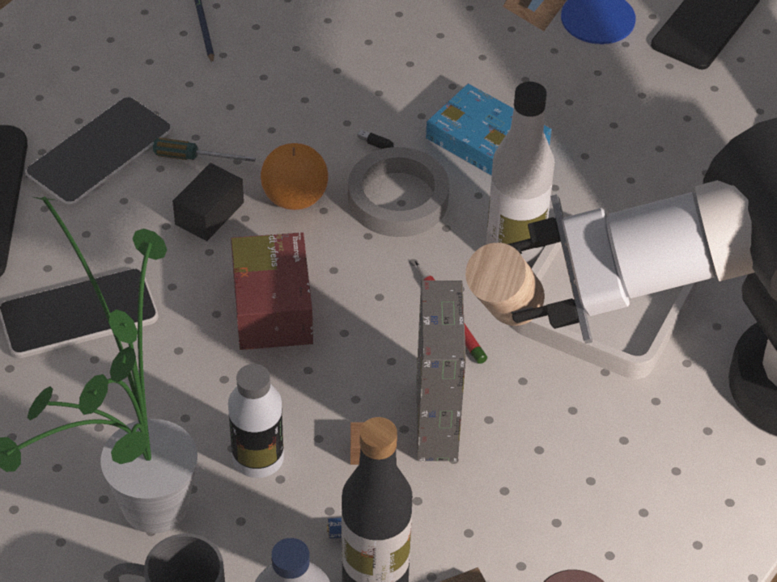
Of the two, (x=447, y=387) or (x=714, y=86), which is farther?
(x=714, y=86)

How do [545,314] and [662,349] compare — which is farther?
[662,349]

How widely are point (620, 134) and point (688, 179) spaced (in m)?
0.094

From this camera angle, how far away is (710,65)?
7.151 feet

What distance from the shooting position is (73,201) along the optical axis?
2.026 m

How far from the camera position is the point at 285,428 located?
73.12 inches

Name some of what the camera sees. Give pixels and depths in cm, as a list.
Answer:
- phone (72, 313): 193.1 cm

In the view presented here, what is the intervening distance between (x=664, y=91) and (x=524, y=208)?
33.5cm

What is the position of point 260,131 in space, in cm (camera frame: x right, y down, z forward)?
(-13.9, -17.3, 210.6)

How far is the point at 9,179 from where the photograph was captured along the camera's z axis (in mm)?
2042

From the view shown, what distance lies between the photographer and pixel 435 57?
2183 millimetres

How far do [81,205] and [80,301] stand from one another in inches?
5.36

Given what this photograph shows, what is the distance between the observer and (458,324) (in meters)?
1.739

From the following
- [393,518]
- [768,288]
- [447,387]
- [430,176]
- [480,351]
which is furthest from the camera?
[430,176]

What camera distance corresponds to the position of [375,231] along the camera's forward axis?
6.610 ft

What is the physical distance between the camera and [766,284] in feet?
4.961

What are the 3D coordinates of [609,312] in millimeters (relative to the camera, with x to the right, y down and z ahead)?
(222, 21, 1950)

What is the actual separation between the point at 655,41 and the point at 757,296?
481mm
